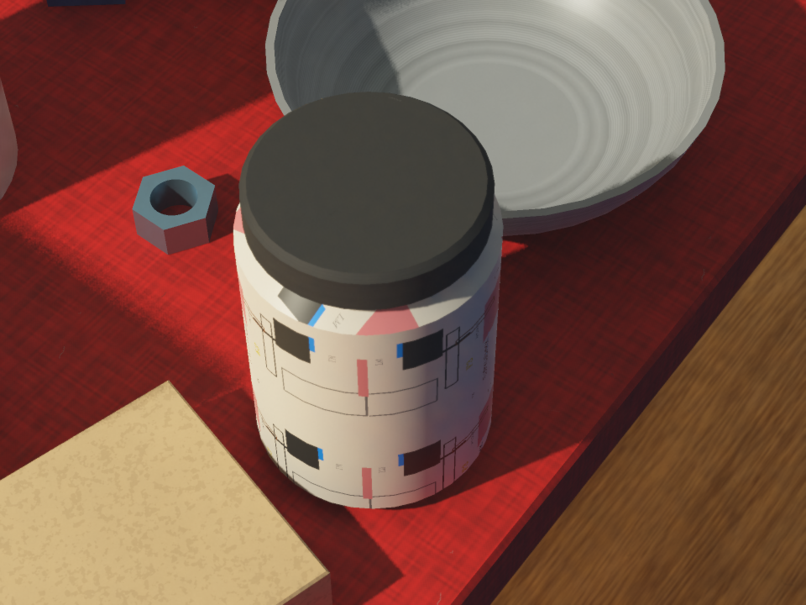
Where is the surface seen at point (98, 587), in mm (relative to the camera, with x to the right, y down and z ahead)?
(-87, 81, 497)

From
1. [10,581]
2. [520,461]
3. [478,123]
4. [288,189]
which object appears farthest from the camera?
[478,123]

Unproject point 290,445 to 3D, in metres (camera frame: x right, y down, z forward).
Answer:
(-0.033, 0.043, 0.518)

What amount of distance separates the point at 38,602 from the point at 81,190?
0.176 metres

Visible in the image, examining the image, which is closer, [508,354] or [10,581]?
[10,581]

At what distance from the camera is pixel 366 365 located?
18.51 inches

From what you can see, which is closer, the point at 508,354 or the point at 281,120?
the point at 281,120

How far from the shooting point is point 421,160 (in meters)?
0.470

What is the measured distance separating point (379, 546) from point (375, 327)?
97mm

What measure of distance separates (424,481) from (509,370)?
6.1cm

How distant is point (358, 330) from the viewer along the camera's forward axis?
45.9cm

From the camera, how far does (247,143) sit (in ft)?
2.067

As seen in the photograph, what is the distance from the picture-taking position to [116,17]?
0.671 m

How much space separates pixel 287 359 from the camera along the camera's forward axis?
48.1cm

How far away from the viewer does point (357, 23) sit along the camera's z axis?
64.1cm

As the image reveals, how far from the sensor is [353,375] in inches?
18.67

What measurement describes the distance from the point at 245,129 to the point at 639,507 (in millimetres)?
851

